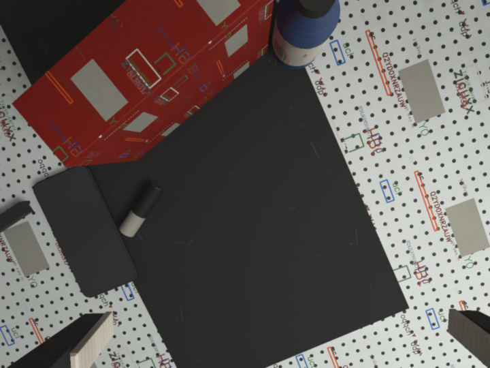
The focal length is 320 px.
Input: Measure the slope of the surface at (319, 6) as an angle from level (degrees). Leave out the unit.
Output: 0
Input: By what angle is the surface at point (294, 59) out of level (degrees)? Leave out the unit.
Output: 90
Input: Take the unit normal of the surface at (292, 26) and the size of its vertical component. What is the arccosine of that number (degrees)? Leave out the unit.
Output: 62
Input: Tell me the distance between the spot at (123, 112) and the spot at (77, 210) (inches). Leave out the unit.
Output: 7.8
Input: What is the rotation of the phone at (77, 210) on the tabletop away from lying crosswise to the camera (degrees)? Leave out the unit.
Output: 67
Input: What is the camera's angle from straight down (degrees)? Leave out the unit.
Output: 6
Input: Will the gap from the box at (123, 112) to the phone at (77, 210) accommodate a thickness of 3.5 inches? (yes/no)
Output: No.
